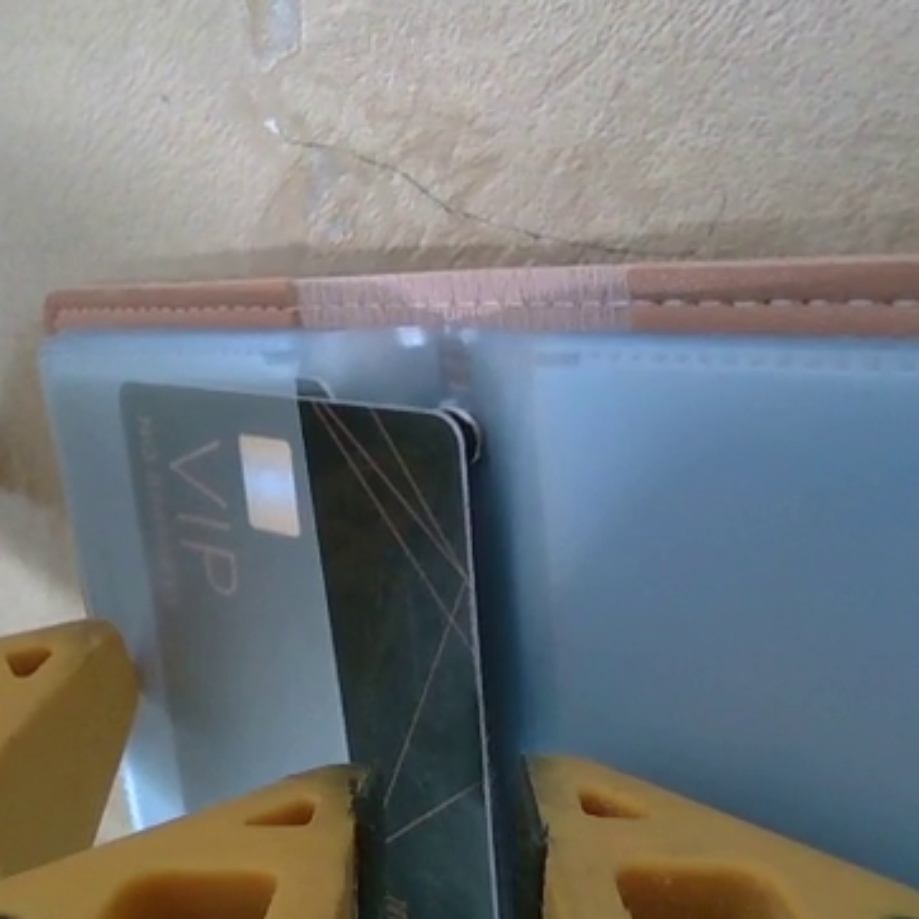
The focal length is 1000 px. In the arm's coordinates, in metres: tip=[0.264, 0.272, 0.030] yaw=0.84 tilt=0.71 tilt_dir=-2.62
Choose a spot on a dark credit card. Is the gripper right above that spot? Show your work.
Dark credit card: at (399, 602)
Where the gripper would land: (480, 782)
Offset right in the image ~ -0.010 m
Offset up in the image ~ 0.016 m
Image right, in the arm's axes = (cos(yaw), sin(yaw)) = (cos(0.84), sin(0.84)) = (0.667, 0.745)
Image up, in the arm's axes = (-sin(yaw), cos(yaw)) = (-0.745, 0.667)
Move = offset right * image right + offset up * image up = -0.010 * (0.667, 0.745) + 0.016 * (-0.745, 0.667) = (-0.019, 0.003) m
New position = tip + move = (0.264, 0.272) + (-0.019, 0.003) = (0.245, 0.275) m
Distance to move = sqrt((-0.019)**2 + 0.003**2) = 0.019 m
Lined up (within 0.02 m)? 0.019 < 0.02, so yes
